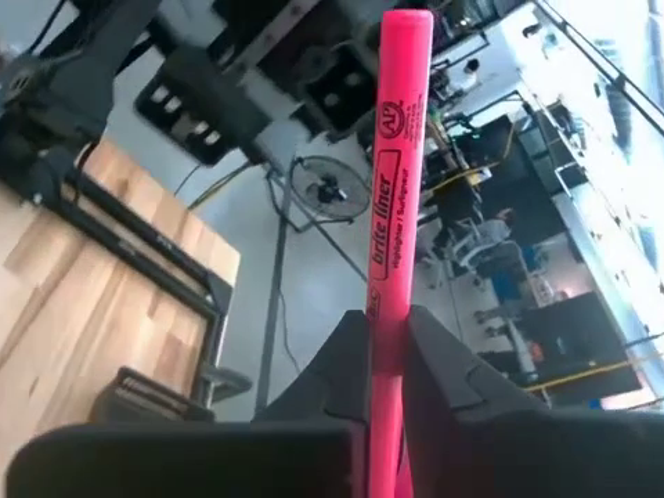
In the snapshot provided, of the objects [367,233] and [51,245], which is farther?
[367,233]

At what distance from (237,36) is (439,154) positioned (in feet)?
18.535

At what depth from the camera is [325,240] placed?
3.553 meters

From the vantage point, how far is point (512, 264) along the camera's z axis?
514.6cm

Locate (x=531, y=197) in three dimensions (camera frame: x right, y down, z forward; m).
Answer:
(2.227, -0.576, 4.958)

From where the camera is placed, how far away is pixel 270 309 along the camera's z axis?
8.203 ft

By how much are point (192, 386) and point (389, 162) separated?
0.655 metres

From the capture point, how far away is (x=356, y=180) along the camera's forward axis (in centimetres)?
307.6

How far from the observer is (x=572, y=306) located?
2.878m

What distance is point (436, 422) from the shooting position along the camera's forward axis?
68 mm

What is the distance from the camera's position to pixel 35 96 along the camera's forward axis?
18.33 inches

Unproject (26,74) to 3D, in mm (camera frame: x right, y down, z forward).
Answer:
(-324, -186, 475)

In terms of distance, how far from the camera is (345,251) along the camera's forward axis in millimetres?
3797

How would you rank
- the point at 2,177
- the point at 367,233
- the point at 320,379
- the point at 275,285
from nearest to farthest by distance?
the point at 320,379, the point at 2,177, the point at 275,285, the point at 367,233

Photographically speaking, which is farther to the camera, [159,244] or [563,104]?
[563,104]

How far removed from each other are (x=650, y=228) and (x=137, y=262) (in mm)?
4768

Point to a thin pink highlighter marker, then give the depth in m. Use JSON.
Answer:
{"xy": [390, 208], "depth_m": 0.090}
